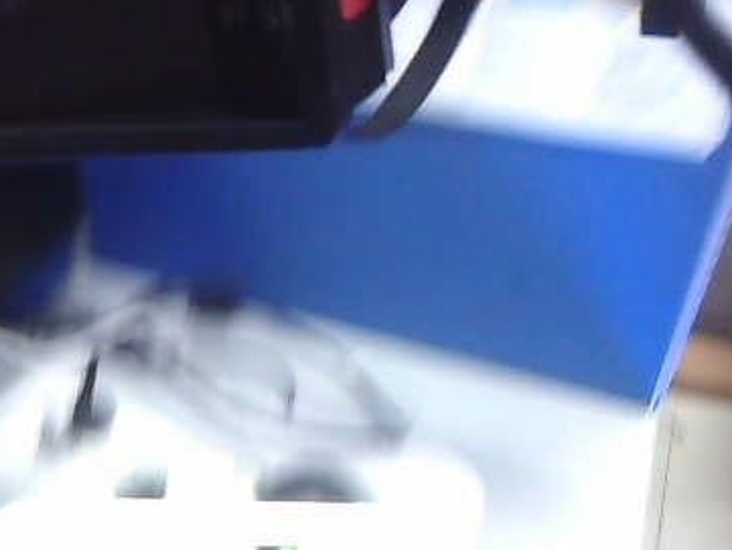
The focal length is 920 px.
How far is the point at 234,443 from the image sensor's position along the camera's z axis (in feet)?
2.27

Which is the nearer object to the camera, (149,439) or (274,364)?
(149,439)

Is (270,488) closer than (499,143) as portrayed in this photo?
Yes

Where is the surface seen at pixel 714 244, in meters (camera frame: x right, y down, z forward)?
(0.273, -0.022, 0.761)

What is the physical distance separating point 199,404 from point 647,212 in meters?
0.39

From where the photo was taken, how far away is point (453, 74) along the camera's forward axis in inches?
28.61

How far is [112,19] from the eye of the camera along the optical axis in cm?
15.0

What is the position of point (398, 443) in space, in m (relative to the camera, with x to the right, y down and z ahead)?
(0.025, 0.130, 0.709)

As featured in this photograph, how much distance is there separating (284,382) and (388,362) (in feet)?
0.36

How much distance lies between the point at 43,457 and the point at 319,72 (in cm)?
54.2

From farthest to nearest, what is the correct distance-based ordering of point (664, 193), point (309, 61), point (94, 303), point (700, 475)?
1. point (700, 475)
2. point (94, 303)
3. point (664, 193)
4. point (309, 61)

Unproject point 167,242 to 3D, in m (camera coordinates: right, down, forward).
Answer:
(-0.195, -0.032, 0.895)

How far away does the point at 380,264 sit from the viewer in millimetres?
832

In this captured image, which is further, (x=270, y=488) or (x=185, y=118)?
(x=270, y=488)

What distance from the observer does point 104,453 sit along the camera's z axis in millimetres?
631

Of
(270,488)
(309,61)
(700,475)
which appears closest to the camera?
(309,61)

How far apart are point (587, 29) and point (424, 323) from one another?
11.38 inches

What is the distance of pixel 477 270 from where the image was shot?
81.2 cm

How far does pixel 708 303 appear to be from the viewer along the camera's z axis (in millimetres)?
2363

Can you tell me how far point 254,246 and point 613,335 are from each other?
33.0 centimetres

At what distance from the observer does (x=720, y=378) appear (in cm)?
227.4

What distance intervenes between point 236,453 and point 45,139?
567 mm

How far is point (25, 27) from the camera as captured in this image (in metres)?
0.14
